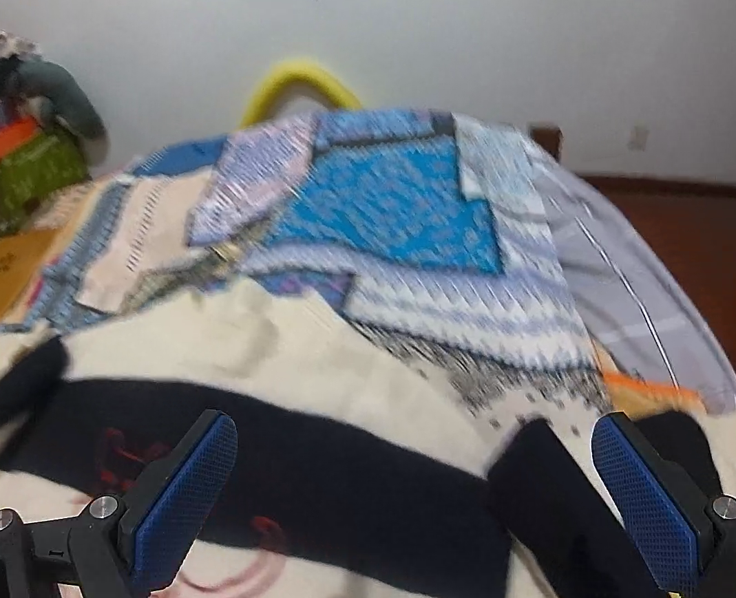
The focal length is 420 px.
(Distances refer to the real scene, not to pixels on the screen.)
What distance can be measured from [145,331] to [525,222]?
1.414 feet

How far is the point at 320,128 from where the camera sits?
2.185ft

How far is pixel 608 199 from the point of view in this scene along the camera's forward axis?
1425mm

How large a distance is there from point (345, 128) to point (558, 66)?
1.04 m

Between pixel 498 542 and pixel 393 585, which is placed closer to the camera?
pixel 393 585

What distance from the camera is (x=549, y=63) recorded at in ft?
3.98

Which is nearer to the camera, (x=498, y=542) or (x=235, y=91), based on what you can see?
(x=498, y=542)

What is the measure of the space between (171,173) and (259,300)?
1.721 feet

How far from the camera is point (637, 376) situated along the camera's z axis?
0.35m

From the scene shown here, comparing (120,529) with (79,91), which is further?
(79,91)

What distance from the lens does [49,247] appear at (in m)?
0.69

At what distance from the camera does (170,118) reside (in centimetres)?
140.6

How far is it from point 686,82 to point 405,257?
1.60 m

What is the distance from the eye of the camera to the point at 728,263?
3.613 feet

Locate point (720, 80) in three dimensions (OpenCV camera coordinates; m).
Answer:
(1.391, -0.905, 1.096)

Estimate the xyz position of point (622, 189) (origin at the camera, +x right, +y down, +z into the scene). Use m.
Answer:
(1.030, -0.455, 1.472)

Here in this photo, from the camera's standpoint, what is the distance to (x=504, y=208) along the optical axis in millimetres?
502
